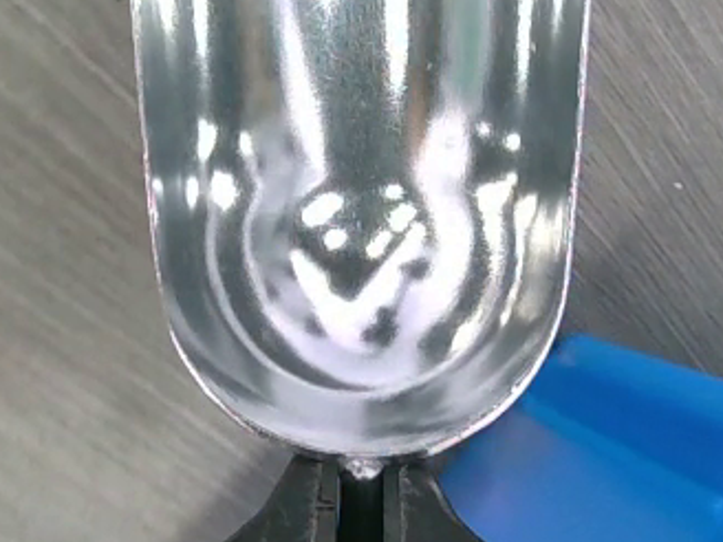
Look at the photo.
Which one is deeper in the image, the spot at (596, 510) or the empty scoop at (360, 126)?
the spot at (596, 510)
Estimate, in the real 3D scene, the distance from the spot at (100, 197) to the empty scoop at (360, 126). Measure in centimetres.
around 11 cm
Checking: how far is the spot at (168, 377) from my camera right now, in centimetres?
around 22 cm
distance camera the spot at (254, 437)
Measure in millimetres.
around 236 mm
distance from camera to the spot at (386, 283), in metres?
around 0.13 m
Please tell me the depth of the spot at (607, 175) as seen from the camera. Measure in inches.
around 11 in
